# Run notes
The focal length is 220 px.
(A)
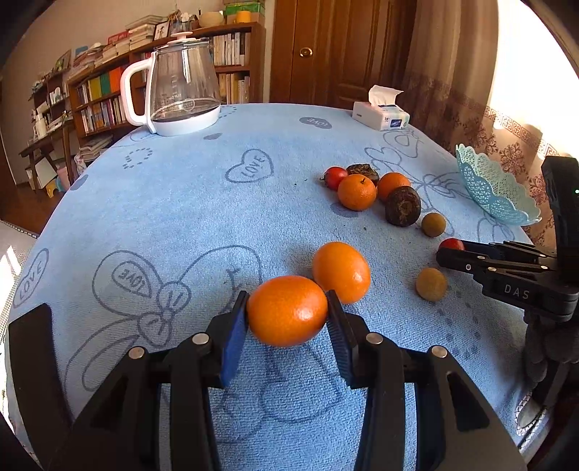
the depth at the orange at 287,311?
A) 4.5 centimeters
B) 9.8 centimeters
B) 9.8 centimeters
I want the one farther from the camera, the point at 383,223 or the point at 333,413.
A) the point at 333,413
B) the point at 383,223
B) the point at 383,223
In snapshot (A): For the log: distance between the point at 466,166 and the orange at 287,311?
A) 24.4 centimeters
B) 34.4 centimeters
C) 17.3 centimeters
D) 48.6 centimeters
B) 34.4 centimeters
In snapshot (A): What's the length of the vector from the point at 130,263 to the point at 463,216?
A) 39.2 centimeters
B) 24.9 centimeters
A) 39.2 centimeters
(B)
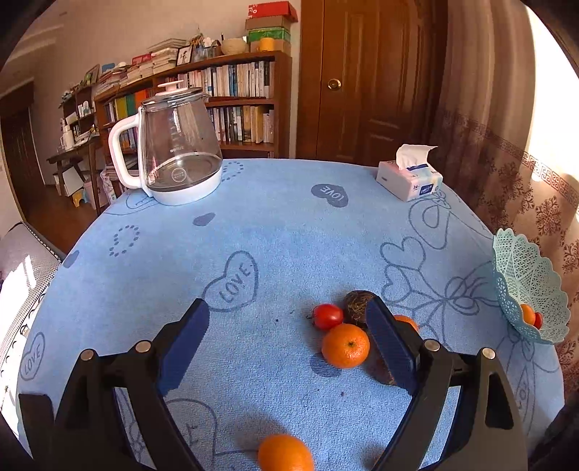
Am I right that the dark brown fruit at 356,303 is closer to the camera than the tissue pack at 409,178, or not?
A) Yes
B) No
A) Yes
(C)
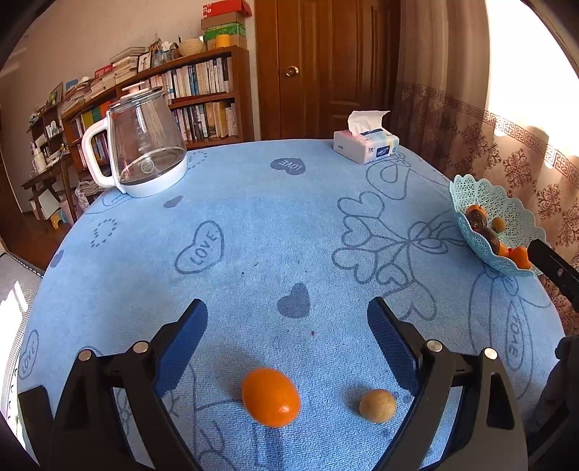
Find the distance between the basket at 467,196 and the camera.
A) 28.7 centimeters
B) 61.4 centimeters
A) 28.7 centimeters
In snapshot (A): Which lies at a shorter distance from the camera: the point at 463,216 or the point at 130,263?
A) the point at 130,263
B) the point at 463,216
A) the point at 130,263
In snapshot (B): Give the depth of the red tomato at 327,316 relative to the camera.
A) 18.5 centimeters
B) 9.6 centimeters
A) 18.5 centimeters
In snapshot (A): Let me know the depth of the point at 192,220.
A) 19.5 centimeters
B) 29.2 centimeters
A) 19.5 centimeters
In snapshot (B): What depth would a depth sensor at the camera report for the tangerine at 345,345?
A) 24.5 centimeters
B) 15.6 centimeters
B) 15.6 centimeters
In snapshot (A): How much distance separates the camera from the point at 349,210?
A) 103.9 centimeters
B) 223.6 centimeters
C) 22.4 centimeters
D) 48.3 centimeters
C) 22.4 centimeters
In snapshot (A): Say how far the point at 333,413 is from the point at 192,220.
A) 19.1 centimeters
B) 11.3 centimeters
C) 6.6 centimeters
A) 19.1 centimeters
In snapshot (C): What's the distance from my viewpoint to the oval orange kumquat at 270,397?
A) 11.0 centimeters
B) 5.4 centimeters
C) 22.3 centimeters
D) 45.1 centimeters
A) 11.0 centimeters
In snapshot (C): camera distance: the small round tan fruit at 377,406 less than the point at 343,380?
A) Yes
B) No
A) Yes
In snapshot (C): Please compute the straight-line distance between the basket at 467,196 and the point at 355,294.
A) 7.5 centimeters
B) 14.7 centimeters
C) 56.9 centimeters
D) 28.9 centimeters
D) 28.9 centimeters
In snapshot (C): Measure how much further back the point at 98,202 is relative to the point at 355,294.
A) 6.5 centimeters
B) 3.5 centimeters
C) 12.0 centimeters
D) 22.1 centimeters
C) 12.0 centimeters
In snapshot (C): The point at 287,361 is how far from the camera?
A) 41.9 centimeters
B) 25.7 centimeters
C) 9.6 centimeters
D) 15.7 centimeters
D) 15.7 centimeters
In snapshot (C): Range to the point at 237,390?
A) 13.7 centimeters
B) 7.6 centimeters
A) 13.7 centimeters
